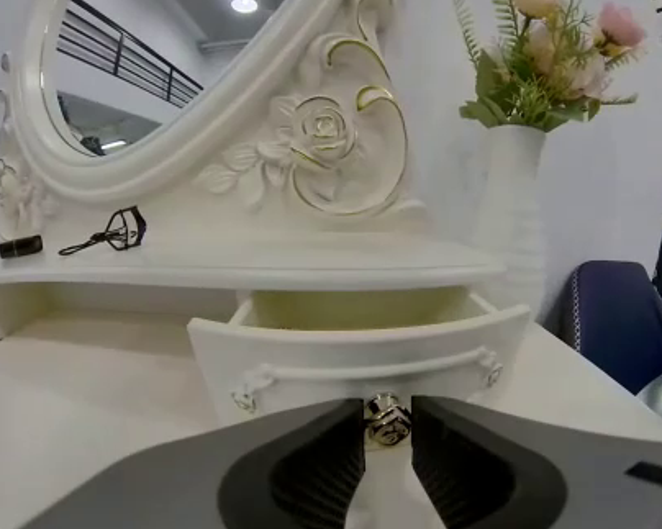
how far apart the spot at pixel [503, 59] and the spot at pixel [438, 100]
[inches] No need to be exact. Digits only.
5
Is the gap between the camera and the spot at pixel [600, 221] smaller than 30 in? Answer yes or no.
Yes.
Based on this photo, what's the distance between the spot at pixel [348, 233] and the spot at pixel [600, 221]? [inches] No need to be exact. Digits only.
18
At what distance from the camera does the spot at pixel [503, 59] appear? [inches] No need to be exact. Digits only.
5
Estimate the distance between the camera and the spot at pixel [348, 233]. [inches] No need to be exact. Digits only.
10
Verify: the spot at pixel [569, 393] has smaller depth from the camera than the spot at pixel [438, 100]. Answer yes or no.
Yes.
